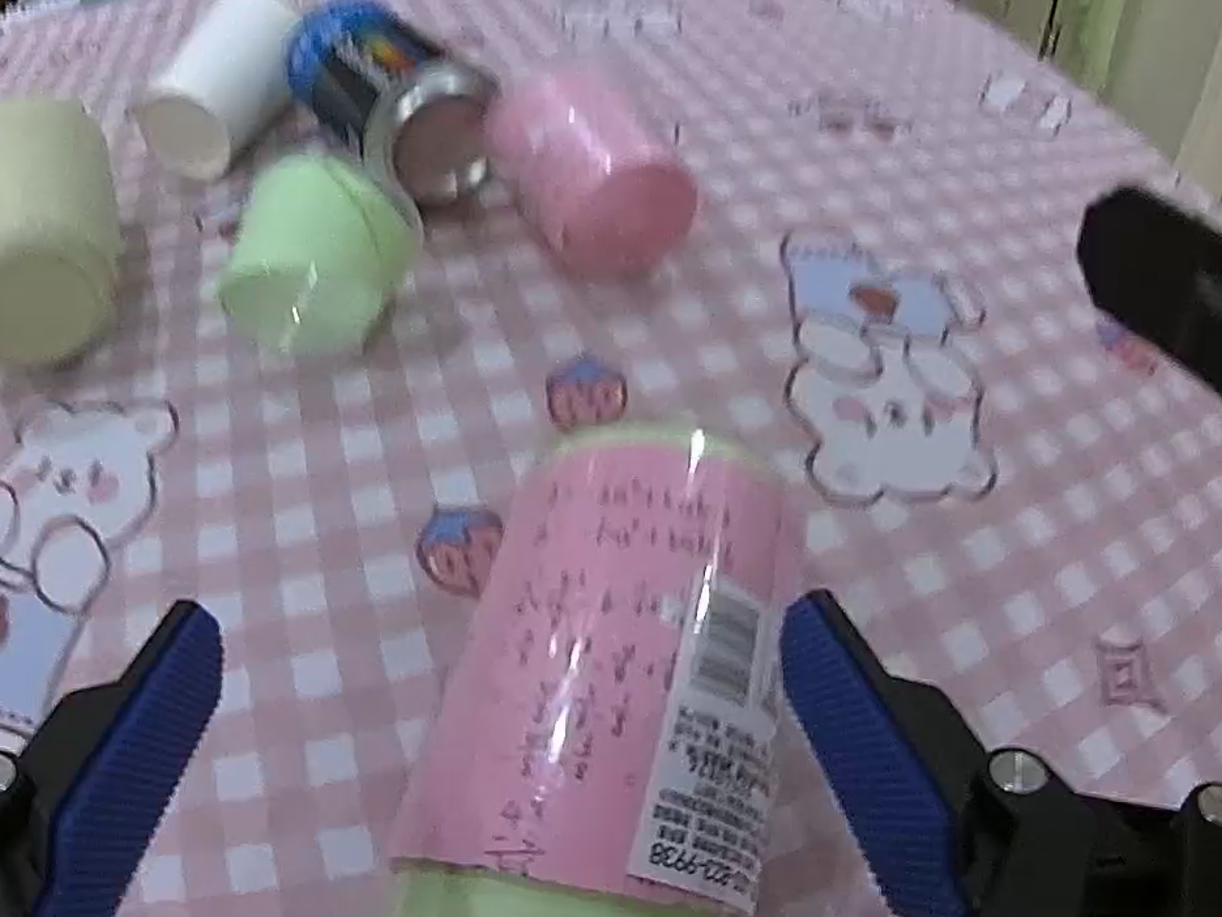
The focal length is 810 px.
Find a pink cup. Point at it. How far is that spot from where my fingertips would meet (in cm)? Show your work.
Where the fingertips would meet: at (496, 599), depth ≈ 13.1 cm
Pink cup: at (603, 186), depth ≈ 26.0 cm
Forward = object depth − fingertip depth = 26.0 − 13.1 = 12.9 cm
Right of the fingertips ≈ 3.5 cm
Down from the fingertips ≈ -10.2 cm
Distance = √(forward² + right² + down²) = √(12.9² + 3.5² + (-10.2)²) = 16.8 cm
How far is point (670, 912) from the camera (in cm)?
10.3
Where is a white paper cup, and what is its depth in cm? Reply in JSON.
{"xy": [212, 103], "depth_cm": 33.3}
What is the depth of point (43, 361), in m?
0.267
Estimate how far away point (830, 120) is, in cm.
37.9
